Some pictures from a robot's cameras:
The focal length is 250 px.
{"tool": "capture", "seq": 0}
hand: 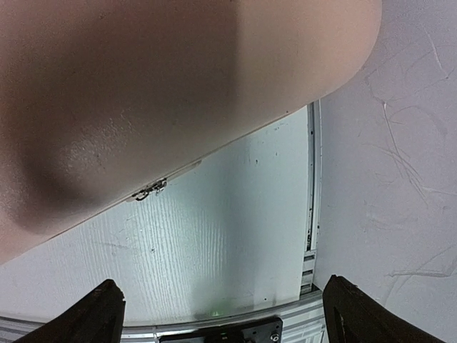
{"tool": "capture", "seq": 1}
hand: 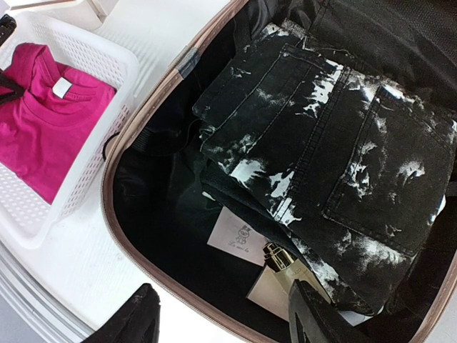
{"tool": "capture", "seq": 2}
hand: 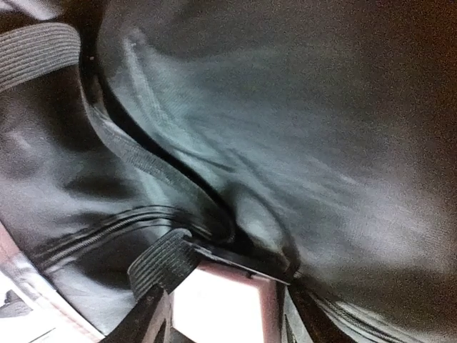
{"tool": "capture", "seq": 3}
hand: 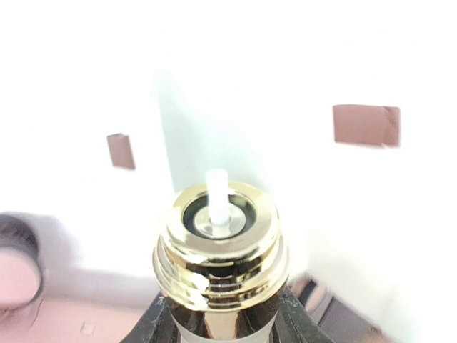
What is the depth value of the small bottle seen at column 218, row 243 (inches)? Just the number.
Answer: 2.5
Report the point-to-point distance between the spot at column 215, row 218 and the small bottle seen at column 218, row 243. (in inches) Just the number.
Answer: 0.3
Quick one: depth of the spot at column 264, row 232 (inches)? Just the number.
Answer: 2.5
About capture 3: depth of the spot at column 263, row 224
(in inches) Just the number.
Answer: 2.6
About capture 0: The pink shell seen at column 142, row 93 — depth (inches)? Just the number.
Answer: 2.8
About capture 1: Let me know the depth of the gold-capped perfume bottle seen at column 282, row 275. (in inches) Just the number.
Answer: 9.4
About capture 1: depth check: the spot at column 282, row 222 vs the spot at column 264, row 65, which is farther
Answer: spot at column 264, row 65
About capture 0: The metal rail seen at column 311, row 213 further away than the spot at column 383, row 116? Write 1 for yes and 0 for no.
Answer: 1
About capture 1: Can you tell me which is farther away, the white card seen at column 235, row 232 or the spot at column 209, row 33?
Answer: white card seen at column 235, row 232
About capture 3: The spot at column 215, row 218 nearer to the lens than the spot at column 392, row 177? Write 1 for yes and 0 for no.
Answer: 1
